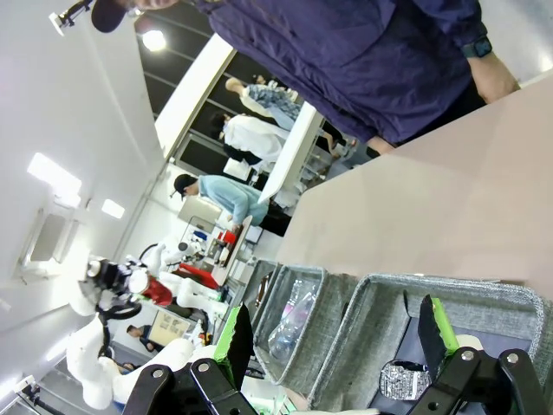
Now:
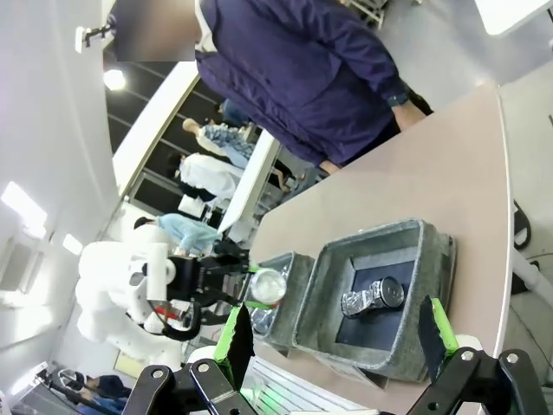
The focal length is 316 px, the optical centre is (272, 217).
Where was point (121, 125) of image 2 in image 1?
[166, 85]
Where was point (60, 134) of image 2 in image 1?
[91, 100]
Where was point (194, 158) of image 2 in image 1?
[238, 119]
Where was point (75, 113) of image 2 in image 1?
[107, 77]
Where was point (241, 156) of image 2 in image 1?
[288, 117]
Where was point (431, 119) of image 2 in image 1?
[533, 90]
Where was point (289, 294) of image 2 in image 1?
[314, 329]
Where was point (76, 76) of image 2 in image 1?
[104, 40]
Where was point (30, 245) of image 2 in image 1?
[64, 214]
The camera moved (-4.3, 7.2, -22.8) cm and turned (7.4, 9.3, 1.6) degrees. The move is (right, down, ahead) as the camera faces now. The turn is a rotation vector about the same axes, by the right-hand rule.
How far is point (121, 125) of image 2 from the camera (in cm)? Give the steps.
Same point in image 1: (166, 85)
Lens distortion: too large to triangulate
Depth ≈ 590.9 cm
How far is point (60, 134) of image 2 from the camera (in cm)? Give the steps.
Same point in image 1: (91, 100)
Lens distortion: too large to triangulate
Depth ≈ 244.7 cm
